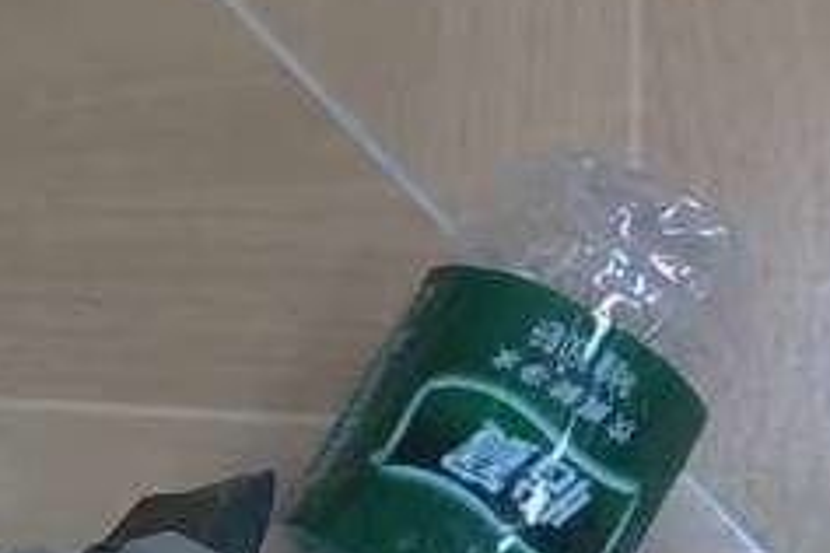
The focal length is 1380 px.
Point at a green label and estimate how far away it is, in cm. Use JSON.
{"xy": [499, 463], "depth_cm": 22.3}
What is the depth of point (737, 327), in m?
0.299
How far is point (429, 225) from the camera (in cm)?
30.2
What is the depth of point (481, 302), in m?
0.236
